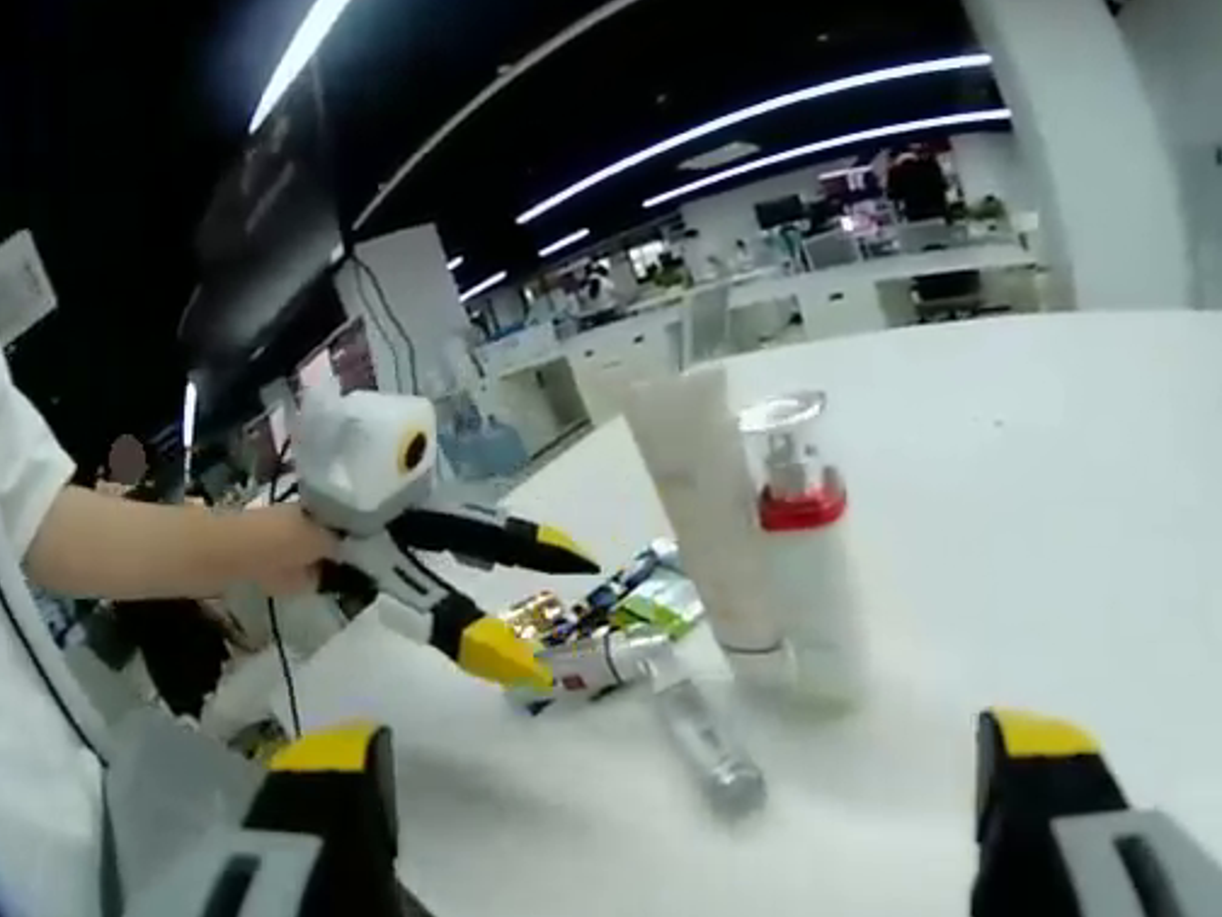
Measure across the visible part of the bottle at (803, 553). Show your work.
Real size ≈ 3.7 cm
Edges: (767, 560), (848, 545)
Size in pixels = √((848 − 767)² + (560 − 545)²) = 82 px
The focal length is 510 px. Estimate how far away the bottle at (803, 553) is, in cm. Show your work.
Distance = focal length × real size / size in pixels = 510 × 3.7 / 82 = 23.0 cm
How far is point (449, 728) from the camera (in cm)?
33.1
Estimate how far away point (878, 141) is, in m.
4.362
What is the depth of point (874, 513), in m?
0.416
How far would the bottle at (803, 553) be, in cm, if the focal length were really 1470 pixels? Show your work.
Distance = focal length × real size / size in pixels = 1470 × 3.7 / 82 = 66.3 cm
